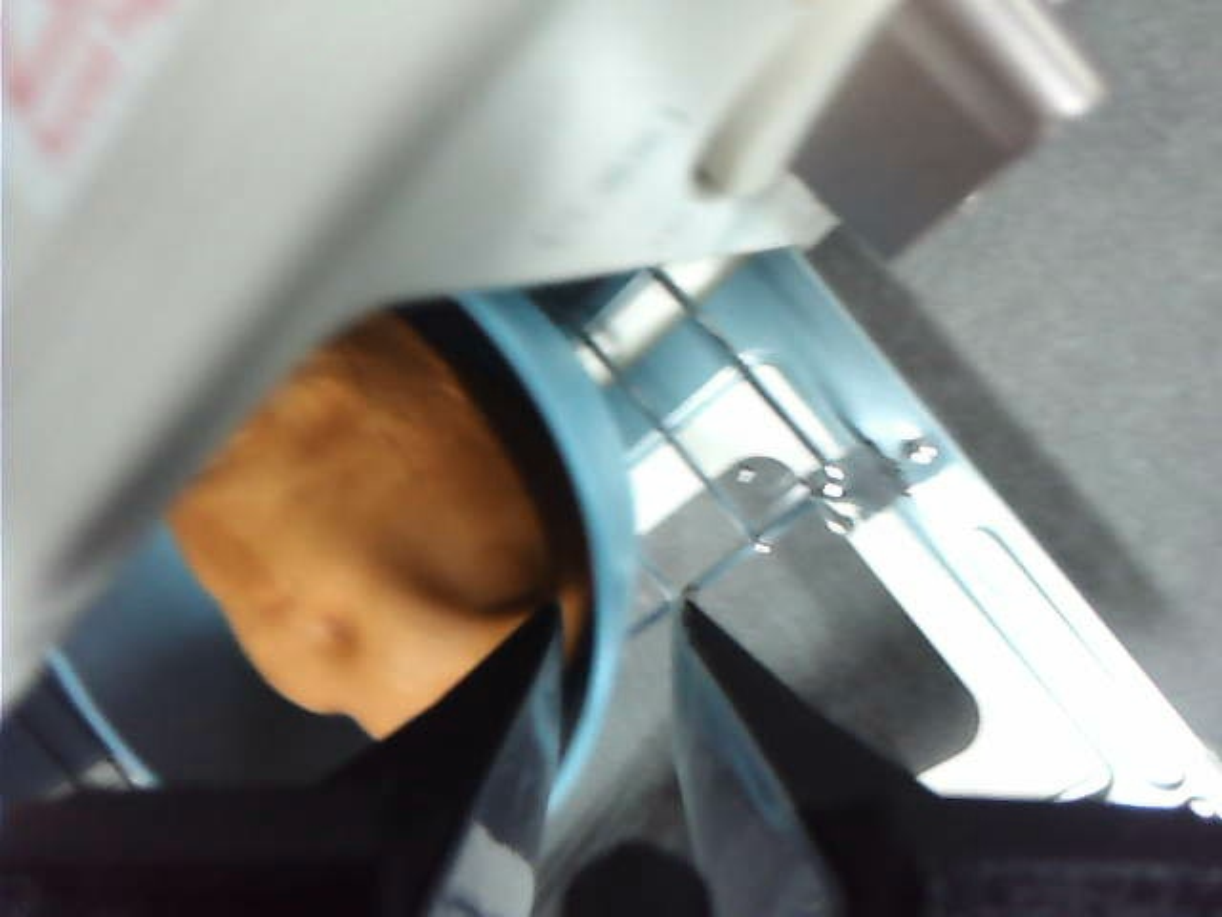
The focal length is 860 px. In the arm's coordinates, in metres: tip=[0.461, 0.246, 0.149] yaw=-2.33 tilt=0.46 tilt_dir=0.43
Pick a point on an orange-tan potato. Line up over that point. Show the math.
Orange-tan potato: pixel (371, 554)
Spot straight below the gripper: (625, 621)
Offset right in the picture ~ -0.039 m
Offset up in the picture ~ 0.008 m
Picture right, in the arm's axes = (cos(yaw), sin(yaw)) = (cos(-2.33), sin(-2.33)) = (-0.688, -0.725)
Picture up, in the arm's axes = (-sin(yaw), cos(yaw)) = (0.725, -0.688)
Move = offset right * picture right + offset up * picture up = -0.039 * (-0.688, -0.725) + 0.008 * (0.725, -0.688) = (0.033, 0.023) m
Goal = tip + move = (0.461, 0.246) + (0.033, 0.023) = (0.494, 0.269) m
Distance to move = sqrt(0.033**2 + 0.023**2) = 0.040 m
Lined up before moving (within 0.02 m)? 0.040 >= 0.02, so no
